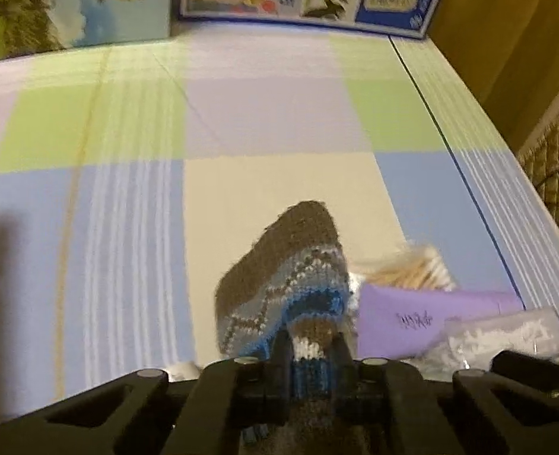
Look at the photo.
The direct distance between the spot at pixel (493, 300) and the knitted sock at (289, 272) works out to sixteen centimetres.
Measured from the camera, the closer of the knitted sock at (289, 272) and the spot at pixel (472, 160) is the knitted sock at (289, 272).
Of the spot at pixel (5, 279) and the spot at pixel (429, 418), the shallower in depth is the spot at pixel (429, 418).
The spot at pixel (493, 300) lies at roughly twenty-four centimetres from the camera.
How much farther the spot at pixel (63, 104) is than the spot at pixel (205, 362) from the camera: nine centimetres.
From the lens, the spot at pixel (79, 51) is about thirty-six centimetres away.
